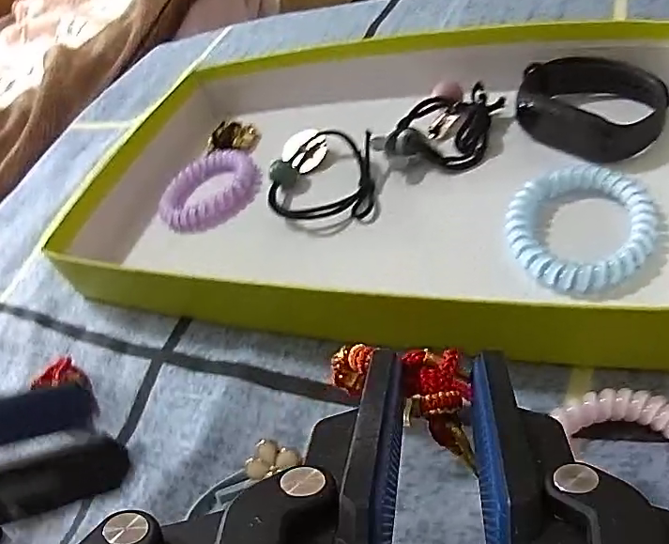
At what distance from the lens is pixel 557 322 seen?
5.56 inches

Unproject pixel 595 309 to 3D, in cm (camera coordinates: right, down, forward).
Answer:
(6.3, 1.0, 13.2)

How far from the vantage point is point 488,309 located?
5.79 inches

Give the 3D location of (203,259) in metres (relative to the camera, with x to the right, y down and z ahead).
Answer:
(-0.059, -0.005, 0.255)

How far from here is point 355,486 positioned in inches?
3.22

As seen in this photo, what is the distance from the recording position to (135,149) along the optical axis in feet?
0.989

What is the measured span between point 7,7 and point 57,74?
6.121 ft

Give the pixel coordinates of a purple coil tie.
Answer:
(209, 191)

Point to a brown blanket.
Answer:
(60,34)

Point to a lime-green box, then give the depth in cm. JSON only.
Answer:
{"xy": [397, 302], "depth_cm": 15.9}

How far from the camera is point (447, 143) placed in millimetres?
243

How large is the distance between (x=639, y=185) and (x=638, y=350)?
6.9 cm

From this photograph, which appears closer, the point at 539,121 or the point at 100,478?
the point at 100,478

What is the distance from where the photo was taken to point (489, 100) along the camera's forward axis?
0.254 metres

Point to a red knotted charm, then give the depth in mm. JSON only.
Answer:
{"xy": [436, 392], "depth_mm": 129}

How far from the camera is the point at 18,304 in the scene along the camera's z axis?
29.3cm

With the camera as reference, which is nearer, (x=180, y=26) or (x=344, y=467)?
(x=344, y=467)

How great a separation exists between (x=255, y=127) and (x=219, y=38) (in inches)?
7.20

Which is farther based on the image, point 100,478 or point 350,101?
point 350,101

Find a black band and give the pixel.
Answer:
(593,107)

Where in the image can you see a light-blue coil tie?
[584, 231]

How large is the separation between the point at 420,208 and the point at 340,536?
6.46 inches

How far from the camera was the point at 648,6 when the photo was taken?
0.851 feet
